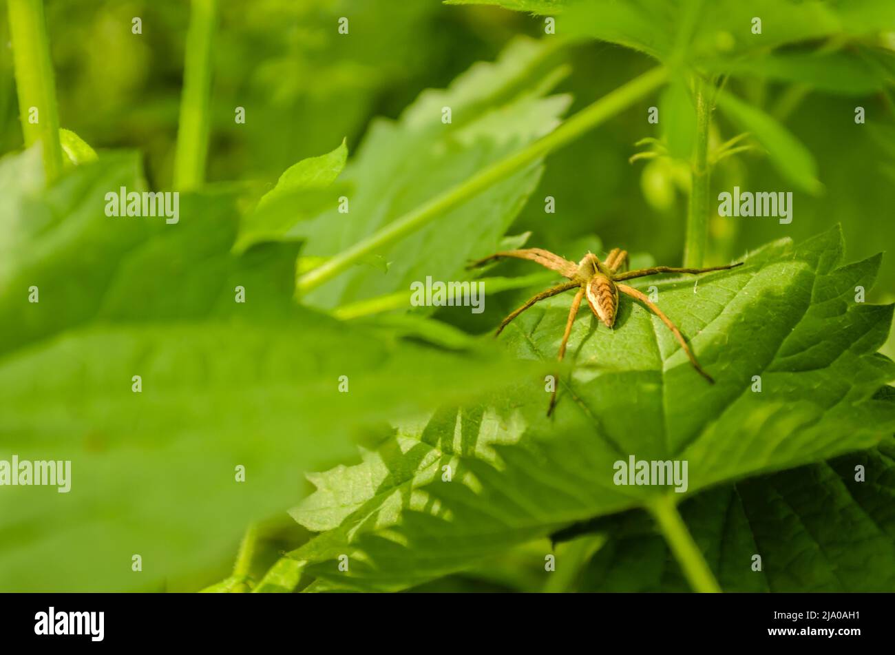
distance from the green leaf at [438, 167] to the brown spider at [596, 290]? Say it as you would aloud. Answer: Three inches.
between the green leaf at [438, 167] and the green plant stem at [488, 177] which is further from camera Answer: The green leaf.
